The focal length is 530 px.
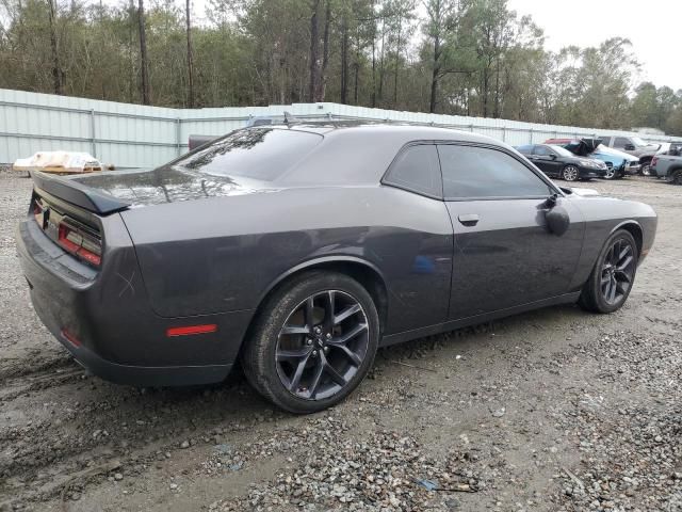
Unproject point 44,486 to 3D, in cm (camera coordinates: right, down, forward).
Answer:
(-120, 93, 216)

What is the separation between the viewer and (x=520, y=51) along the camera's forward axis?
153ft

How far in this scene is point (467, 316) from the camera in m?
3.44

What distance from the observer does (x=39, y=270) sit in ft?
8.25

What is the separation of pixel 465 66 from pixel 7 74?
3069 centimetres

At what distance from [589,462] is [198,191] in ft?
7.33

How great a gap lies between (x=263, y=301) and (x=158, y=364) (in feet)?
1.79

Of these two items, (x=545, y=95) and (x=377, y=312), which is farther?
(x=545, y=95)

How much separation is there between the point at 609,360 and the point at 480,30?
4449 centimetres

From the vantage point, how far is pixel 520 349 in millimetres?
3801

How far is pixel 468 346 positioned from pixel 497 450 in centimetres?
130

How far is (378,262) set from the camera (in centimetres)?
285

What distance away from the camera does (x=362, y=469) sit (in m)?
2.35

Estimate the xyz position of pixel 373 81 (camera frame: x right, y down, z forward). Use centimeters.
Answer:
(298, -1599, 4900)

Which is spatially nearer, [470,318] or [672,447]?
[672,447]

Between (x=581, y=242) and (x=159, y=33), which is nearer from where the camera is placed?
(x=581, y=242)

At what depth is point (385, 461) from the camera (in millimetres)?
2420

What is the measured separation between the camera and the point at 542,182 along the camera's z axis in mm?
3955

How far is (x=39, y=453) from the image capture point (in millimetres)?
2369

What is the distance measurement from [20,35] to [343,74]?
2361 centimetres

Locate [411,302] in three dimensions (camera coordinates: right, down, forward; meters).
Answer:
(0.41, 0.27, 3.07)

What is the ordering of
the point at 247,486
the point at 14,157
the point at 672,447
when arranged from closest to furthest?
the point at 247,486
the point at 672,447
the point at 14,157

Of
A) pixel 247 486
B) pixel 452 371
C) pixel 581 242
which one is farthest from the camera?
pixel 581 242
